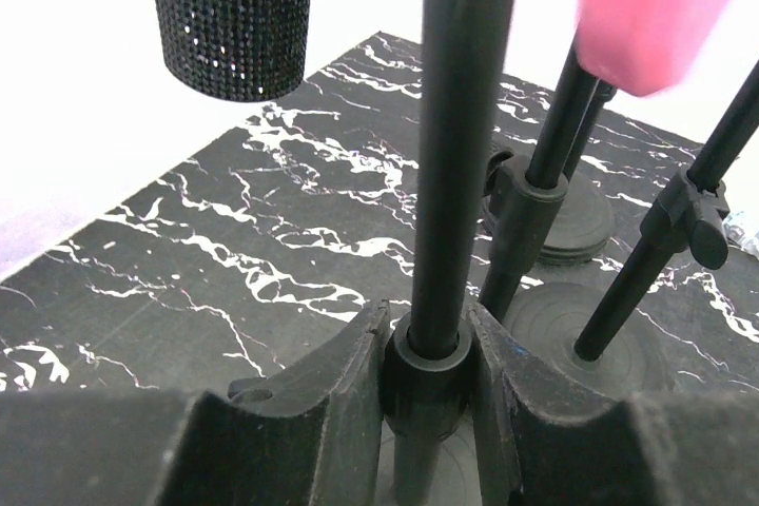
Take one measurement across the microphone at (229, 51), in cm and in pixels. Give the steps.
Actual size ≈ 3.7 cm
Edge pixels: (162, 51), (305, 51)
Size in the image = 305 - 162 = 143 px
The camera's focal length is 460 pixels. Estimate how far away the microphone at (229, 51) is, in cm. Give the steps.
Depth = focal length * actual size / size in the image = 460 * 3.7 / 143 = 11.9 cm
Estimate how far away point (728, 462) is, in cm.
3.1
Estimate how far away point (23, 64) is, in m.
0.25
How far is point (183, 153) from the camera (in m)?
0.37
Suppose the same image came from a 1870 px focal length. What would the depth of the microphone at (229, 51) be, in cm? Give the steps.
Depth = focal length * actual size / size in the image = 1870 * 3.7 / 143 = 48.4 cm
